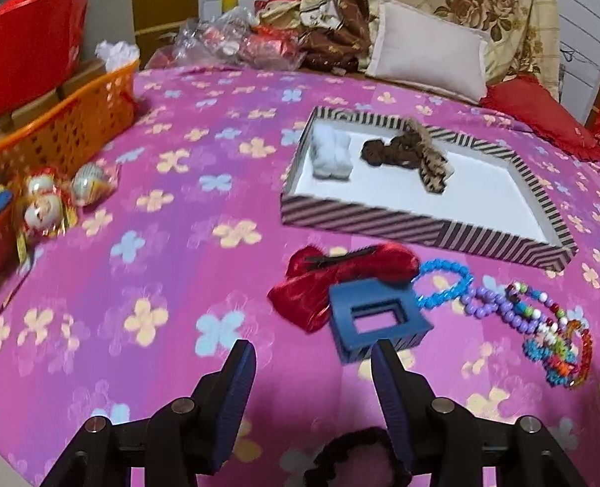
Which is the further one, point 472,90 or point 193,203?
point 472,90

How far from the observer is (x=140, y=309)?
8.51 inches

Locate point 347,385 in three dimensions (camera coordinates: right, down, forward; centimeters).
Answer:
(3.1, 9.3, 18.3)

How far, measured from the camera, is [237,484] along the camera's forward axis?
13.4 centimetres

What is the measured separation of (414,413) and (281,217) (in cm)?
24.2

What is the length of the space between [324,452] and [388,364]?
10.1 cm

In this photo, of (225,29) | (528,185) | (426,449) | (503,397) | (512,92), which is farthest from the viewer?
(225,29)

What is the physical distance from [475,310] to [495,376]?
5.9 centimetres

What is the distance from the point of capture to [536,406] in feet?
0.522

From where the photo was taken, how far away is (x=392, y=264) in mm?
201

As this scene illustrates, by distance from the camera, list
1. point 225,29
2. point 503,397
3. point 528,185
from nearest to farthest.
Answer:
point 503,397
point 528,185
point 225,29

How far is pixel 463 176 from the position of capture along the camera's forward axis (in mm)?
371

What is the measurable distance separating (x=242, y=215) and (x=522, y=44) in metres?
1.156

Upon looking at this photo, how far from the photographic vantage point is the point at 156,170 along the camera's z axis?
1.152ft

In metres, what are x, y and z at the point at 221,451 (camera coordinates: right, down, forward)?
(-0.022, 0.055, 0.066)

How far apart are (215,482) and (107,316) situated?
155 mm

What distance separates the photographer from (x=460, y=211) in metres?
0.317

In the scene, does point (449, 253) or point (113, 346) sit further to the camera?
point (449, 253)

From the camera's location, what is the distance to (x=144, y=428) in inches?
2.63

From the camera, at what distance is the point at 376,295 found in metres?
0.203

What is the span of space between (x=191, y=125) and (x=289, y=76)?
1.097ft

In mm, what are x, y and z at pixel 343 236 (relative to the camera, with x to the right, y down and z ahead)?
(40, -7, 280)

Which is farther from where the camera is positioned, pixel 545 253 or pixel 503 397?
pixel 545 253
